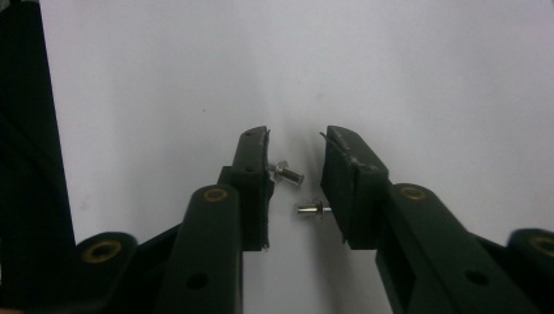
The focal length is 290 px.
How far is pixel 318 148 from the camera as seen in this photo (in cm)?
11.9

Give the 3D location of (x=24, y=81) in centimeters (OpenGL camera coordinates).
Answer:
(-21.7, 6.4, -24.3)

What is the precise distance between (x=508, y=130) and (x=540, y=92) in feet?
0.064

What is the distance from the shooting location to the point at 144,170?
12.5cm

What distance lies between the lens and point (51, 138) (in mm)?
236

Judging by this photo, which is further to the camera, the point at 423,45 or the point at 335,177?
the point at 423,45

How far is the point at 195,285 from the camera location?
51 mm

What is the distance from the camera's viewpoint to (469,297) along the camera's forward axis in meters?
0.045

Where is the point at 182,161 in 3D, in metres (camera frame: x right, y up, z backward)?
(-0.041, -0.002, -0.124)

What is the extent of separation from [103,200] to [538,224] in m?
0.177

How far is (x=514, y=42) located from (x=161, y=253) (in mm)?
150

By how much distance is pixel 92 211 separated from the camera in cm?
12.6

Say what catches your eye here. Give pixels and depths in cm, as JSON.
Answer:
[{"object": "white tabletop", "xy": [423, 79], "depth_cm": 11.7}]

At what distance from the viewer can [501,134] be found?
11.2 cm

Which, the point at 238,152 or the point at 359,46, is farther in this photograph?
the point at 359,46

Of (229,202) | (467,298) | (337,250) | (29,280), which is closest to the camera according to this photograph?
(467,298)

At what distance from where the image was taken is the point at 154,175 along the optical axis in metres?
0.124
